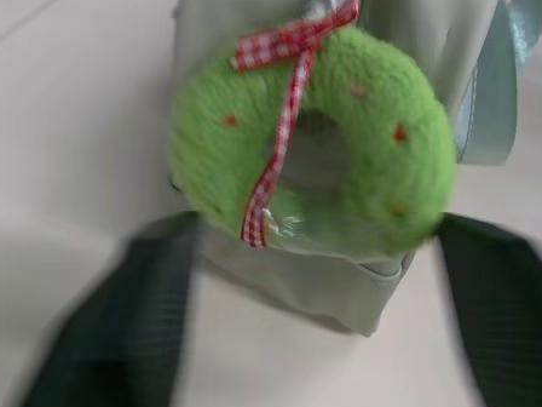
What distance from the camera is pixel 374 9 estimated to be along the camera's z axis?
11.5cm

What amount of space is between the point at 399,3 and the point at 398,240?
0.056 metres

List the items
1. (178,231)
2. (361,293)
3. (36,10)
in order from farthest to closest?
(36,10) → (361,293) → (178,231)

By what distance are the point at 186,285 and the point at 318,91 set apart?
0.049 meters

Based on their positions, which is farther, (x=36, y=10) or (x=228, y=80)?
(x=36, y=10)

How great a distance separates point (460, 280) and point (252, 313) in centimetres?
12.8

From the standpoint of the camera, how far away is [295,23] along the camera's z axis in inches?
3.94

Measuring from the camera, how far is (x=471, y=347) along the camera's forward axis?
89 millimetres

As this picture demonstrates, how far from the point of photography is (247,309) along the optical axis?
0.210m

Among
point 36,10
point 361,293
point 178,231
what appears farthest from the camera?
point 36,10

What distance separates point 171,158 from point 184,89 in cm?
1.7

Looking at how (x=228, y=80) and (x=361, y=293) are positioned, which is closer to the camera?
(x=228, y=80)

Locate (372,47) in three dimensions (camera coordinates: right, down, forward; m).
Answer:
(0.021, -0.032, 0.098)

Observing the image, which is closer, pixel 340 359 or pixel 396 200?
pixel 396 200

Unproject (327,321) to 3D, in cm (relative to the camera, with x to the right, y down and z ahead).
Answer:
(2.5, 5.2, 21.0)

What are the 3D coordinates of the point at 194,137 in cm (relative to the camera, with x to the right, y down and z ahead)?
(-1.8, -1.5, 11.0)

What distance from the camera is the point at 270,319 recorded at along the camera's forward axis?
20.9cm

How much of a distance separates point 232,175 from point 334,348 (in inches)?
4.73

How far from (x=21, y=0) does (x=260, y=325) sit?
11.30 inches

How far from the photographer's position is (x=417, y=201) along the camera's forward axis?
99 mm

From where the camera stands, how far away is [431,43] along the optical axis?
0.112 m

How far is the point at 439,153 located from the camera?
97 mm

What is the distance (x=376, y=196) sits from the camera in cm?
10.2
